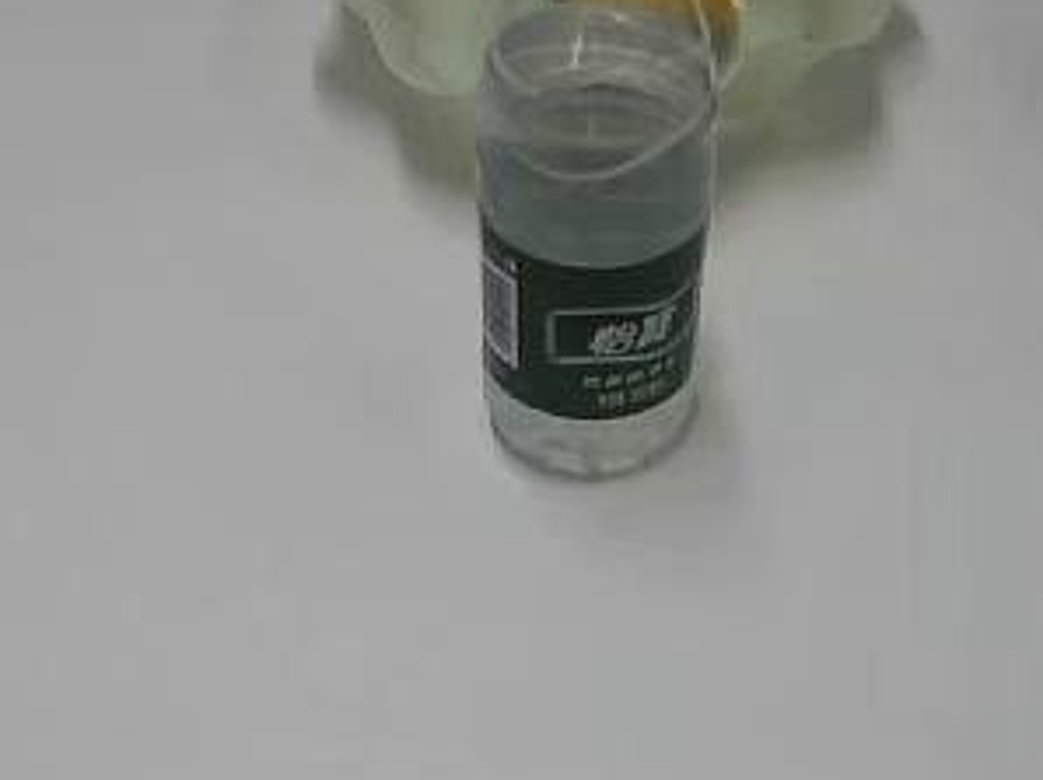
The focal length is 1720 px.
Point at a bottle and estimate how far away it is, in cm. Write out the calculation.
Position in the image: (600, 89)
Endpoints: (477, 136), (712, 136)
Apparent size = 712 - 477 = 235 px
True size: about 5.5 cm
Depth = focal length * true size / apparent size = 1720 * 5.5 / 235 = 40.3 cm
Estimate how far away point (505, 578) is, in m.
0.445
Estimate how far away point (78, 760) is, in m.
0.407
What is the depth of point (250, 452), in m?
0.473
